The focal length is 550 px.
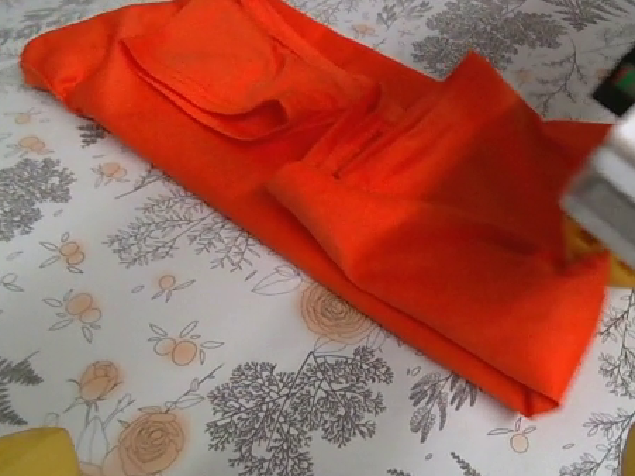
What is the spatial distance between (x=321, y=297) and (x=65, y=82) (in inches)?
8.96

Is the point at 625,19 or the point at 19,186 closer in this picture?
the point at 19,186

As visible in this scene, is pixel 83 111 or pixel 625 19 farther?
pixel 625 19

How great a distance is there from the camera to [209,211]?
0.314m

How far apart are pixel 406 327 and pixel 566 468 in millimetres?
91

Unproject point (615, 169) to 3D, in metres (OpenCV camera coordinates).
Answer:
(0.088, -0.020, 0.158)

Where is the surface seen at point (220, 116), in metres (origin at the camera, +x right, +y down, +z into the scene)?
(-0.060, -0.075, 0.343)

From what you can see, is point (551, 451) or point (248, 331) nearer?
point (551, 451)

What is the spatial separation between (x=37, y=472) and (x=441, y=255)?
22.0 centimetres

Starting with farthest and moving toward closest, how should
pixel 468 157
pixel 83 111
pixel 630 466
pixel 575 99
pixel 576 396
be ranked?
pixel 575 99 → pixel 83 111 → pixel 468 157 → pixel 576 396 → pixel 630 466

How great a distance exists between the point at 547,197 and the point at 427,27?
20.6cm

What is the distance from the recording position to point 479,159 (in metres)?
0.322

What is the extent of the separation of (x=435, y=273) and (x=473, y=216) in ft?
0.151

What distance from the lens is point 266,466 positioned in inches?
8.87

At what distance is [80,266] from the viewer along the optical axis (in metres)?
0.288

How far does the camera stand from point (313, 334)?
0.265 metres

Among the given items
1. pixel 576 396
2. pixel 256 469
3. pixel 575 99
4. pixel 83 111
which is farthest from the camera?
pixel 575 99

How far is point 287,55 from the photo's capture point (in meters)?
0.388

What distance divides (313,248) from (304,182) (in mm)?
35

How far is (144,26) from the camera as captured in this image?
15.40 inches

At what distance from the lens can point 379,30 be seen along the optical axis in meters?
0.438

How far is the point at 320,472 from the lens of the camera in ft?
0.735

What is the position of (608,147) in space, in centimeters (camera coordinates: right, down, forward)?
(8.8, -2.7, 16.1)
